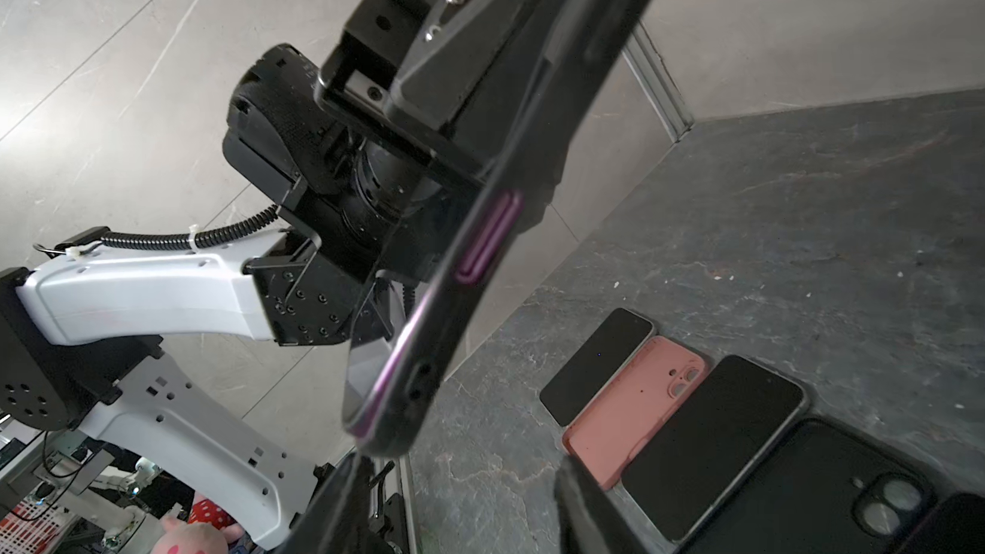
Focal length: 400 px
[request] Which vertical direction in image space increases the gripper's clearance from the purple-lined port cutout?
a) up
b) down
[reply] b
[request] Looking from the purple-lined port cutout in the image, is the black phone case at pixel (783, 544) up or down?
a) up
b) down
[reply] b
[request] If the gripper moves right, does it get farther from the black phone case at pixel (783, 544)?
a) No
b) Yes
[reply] a
